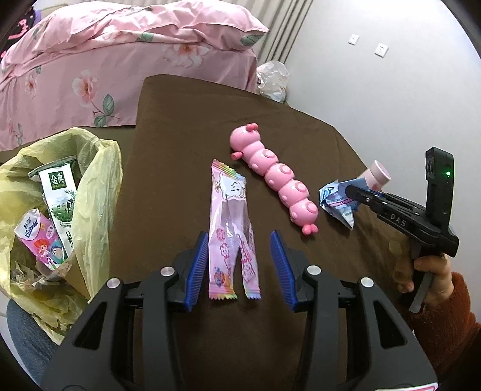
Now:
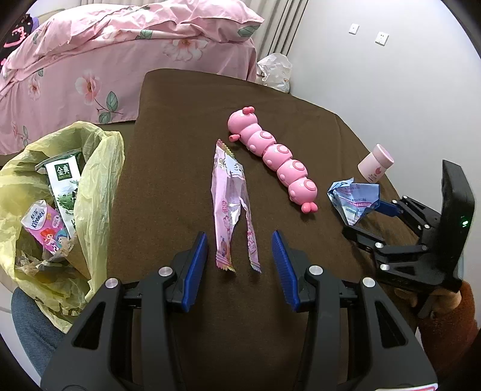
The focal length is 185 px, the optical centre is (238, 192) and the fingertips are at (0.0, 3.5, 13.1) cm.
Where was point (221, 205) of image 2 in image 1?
[217, 233]
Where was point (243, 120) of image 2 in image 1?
[245, 137]
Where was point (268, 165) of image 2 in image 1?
[269, 185]
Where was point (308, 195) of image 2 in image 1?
[309, 217]
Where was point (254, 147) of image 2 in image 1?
[257, 166]
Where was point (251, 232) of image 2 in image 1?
[247, 259]
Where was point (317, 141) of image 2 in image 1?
[317, 157]
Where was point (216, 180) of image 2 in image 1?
[212, 205]
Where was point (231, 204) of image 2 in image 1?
[227, 231]
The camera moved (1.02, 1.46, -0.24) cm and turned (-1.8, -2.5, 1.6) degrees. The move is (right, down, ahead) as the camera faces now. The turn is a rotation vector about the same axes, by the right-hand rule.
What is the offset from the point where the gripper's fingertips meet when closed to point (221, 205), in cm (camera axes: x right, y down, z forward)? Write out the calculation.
Same point in image 1: (217, 233)
Lens distortion: small
With the camera's turn undone = (217, 233) rotated by (1.8, 2.5, -1.6) degrees = (226, 227)
Disparity in y = 227 - 205 = 22 px
Pixels from centre = 227 - 192 = 35 px
Depth = (focal length · move down - pixels from centre · move ahead) / disparity = (185 · 1.46 - 35 · (-0.24)) / 22 = (270.1 - (-8.4)) / 22 = 278.5 / 22 = 12.7 cm
Right of the camera = (x - centre x) · depth / focal length = (221 - 238) · 12.7 / 185 = -1.2 cm
Down from the camera = (y - centre y) · depth / focal length = (205 - 192) · 12.7 / 185 = 0.9 cm
Offset = (right, down, depth) - fingertips = (-1.2, 0.9, 12.7) - (0.0, 3.5, 13.1) = (-1.2, -2.6, -0.4) cm
Between the fingers? no
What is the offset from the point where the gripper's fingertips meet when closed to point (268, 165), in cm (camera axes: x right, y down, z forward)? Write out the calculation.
Same point in image 1: (269, 185)
Lens distortion: small
With the camera's turn undone = (269, 185) rotated by (1.8, 2.5, -1.6) degrees = (277, 178)
Disparity in y = 178 - 165 = 13 px
Pixels from centre = 178 - 192 = -14 px
Depth = (focal length · move down - pixels from centre · move ahead) / disparity = (185 · 1.46 - (-14) · (-0.24)) / 13 = (270.1 - 3.36) / 13 = 266.74 / 13 = 20.5 cm
Right of the camera = (x - centre x) · depth / focal length = (268 - 238) · 20.5 / 185 = 3.3 cm
Down from the camera = (y - centre y) · depth / focal length = (165 - 192) · 20.5 / 185 = -3.0 cm
Offset = (right, down, depth) - fingertips = (3.3, -3.0, 20.5) - (0.0, 3.5, 13.1) = (3.3, -6.5, 7.4) cm
Between the fingers? no
